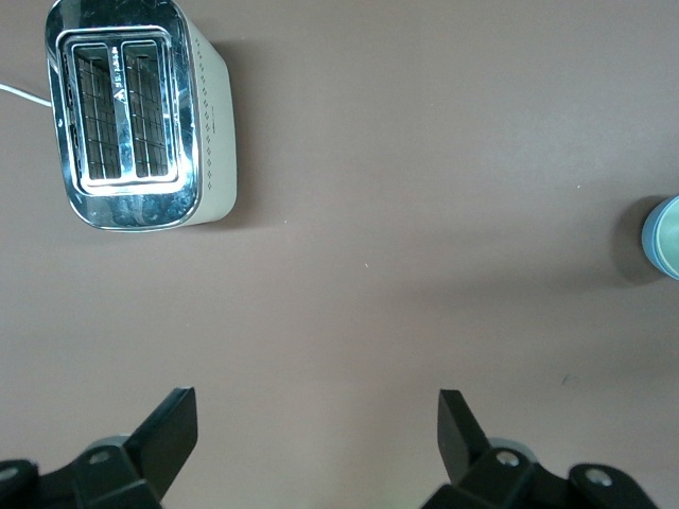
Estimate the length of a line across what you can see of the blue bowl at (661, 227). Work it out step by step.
Actual size: about 9.2 cm
Edges: (660, 204), (660, 269)
Size in the image = 269 - 204 = 65 px
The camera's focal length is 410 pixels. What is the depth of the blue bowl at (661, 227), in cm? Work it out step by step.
Depth = focal length * actual size / size in the image = 410 * 9.2 / 65 = 58.0 cm
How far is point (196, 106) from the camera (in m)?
0.450
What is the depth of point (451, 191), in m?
0.614
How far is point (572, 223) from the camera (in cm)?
62.0
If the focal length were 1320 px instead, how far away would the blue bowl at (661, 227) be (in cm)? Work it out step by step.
Depth = focal length * actual size / size in the image = 1320 * 9.2 / 65 = 186.8 cm
